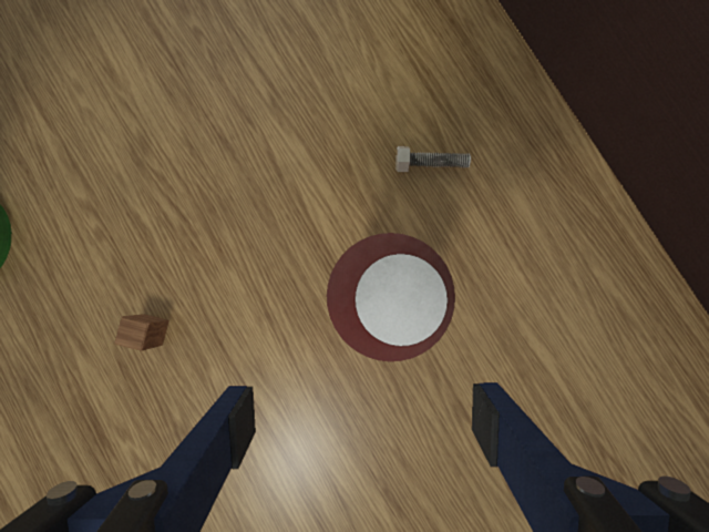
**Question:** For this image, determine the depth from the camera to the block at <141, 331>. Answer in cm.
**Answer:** 29.5 centimeters

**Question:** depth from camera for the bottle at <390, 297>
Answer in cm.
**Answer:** 12.6 centimeters

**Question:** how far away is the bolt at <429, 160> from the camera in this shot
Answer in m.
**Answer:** 0.314 meters

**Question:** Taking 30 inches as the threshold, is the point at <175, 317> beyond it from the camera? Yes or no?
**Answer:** No

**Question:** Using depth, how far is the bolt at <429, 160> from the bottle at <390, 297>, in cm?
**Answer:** 21.8 centimeters

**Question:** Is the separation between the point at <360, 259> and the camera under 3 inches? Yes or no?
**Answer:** No

